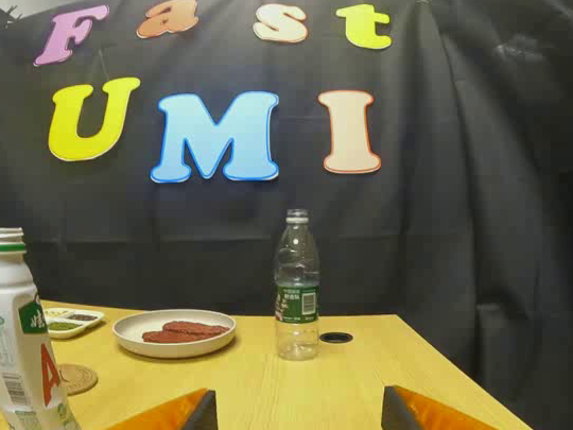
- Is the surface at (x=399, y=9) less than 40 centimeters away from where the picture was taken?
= no
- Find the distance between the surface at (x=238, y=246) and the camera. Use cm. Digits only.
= 88.8
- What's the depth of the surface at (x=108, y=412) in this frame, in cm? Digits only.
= 25.3
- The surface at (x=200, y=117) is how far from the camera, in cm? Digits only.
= 93.7
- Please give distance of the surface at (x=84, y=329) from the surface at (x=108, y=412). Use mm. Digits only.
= 335
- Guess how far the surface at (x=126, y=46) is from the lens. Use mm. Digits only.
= 972
